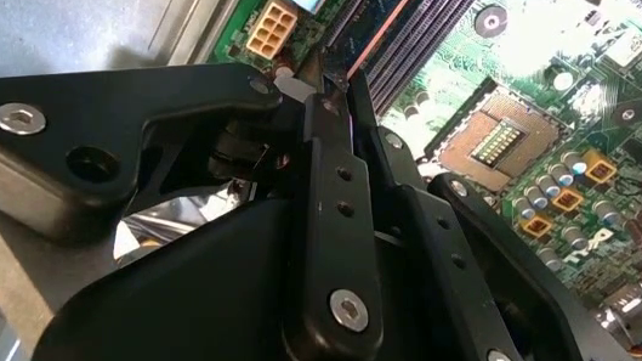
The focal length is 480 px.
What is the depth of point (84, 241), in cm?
6.8
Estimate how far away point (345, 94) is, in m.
0.14
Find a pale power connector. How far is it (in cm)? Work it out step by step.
Pixel: (271, 30)
Opposite edges: (257, 18), (288, 37)
Apparent span = √((288 - 257)² + (37 - 18)²) = 36 px
Physical span ≈ 1.2 cm
Depth = focal length · physical span / apparent span = 480 · 1.2 / 36 = 16.0 cm
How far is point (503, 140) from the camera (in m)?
0.20
